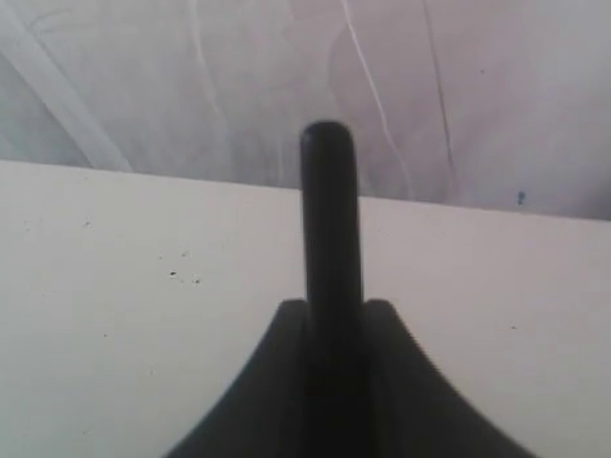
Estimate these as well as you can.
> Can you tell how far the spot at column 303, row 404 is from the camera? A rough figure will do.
10 centimeters
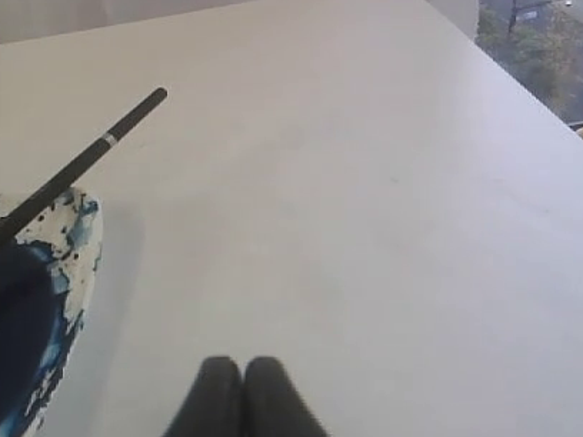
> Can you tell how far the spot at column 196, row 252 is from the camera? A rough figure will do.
39 centimeters
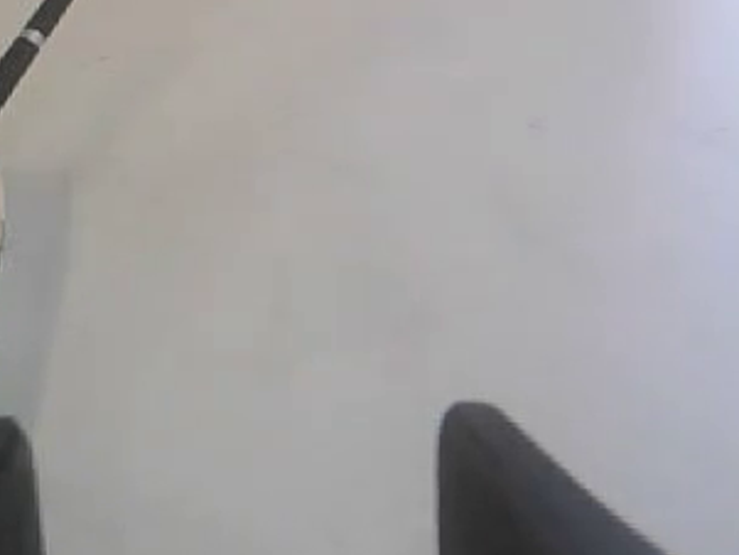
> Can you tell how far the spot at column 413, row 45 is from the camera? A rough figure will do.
48 centimeters
